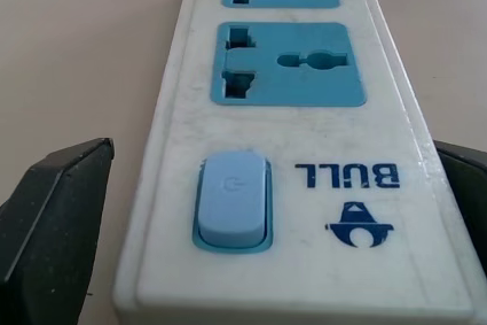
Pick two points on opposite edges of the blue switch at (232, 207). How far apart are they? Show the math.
True span ≈ 1.7 cm
Opposite edges: (232, 152), (232, 252)
Span in pixels = 252 - 152 = 100 px
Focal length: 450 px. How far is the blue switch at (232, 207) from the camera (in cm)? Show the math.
Distance = focal length · true span / span in pixels = 450 · 1.7 / 100 = 7.7 cm
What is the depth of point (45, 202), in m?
0.07
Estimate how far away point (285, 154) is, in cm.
8.4
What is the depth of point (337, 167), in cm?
8.2
